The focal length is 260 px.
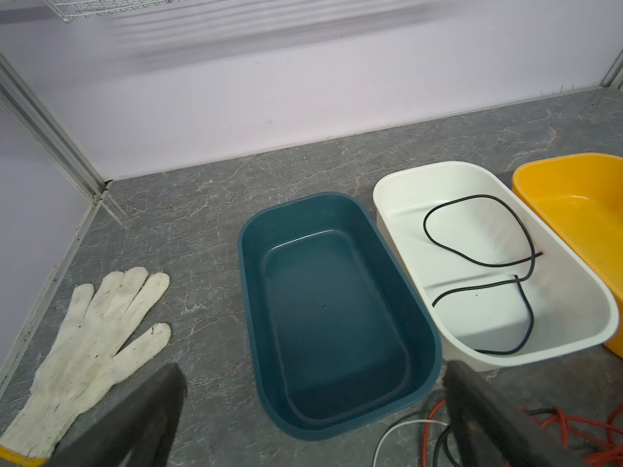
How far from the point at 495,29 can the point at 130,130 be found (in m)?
0.74

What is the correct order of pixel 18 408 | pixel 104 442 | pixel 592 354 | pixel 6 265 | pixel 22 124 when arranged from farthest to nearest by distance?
pixel 22 124 → pixel 6 265 → pixel 18 408 → pixel 592 354 → pixel 104 442

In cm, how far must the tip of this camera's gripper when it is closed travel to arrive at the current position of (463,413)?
5.1

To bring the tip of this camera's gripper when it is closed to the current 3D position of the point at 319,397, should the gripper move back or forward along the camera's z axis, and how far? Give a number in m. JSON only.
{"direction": "forward", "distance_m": 0.170}

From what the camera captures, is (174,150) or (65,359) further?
(174,150)

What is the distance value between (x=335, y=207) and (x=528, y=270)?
240 mm

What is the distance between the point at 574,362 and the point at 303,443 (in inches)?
10.95

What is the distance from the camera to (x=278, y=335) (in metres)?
0.31

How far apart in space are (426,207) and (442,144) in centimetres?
18.2

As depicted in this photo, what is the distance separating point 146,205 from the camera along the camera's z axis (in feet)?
1.60

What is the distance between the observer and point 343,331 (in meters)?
0.30

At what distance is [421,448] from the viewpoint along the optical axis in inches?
9.36

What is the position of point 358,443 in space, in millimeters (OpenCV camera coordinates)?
(43, 180, 243)

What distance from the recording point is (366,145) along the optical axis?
53.5 cm

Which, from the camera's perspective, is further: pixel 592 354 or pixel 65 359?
pixel 65 359

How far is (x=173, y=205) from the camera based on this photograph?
0.48 meters

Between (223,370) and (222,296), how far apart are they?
0.292 ft

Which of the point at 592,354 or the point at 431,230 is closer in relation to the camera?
the point at 592,354

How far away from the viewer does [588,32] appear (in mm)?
540

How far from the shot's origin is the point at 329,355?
289mm

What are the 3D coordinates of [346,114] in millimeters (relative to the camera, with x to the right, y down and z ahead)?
(75, -242, 568)

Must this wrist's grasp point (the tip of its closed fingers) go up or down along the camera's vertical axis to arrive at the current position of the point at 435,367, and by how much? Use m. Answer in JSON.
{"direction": "down", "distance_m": 0.052}

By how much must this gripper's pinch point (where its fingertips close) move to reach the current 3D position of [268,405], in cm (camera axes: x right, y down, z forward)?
(-3.3, 7.9, 11.6)

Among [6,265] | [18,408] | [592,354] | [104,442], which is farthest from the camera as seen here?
[6,265]

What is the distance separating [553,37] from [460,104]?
0.19 m

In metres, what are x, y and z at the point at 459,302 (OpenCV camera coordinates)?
(0.173, 0.076, 0.311)

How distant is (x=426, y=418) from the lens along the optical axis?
0.821 ft
